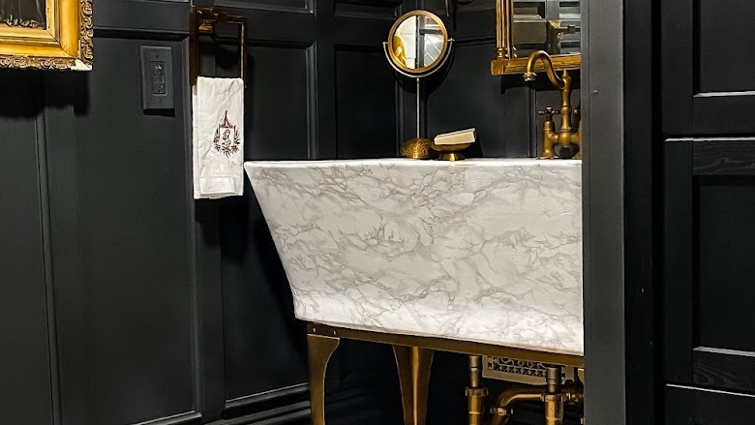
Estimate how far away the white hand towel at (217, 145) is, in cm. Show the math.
Edges: (216, 77), (216, 199)
Physical size ≈ 35.4 cm
Size in the image = 199 − 77 = 122 px
Focal length ≈ 1260 px
Depth = focal length × physical size ÷ size in the image = 1260 × 35.4 ÷ 122 = 365.6 cm
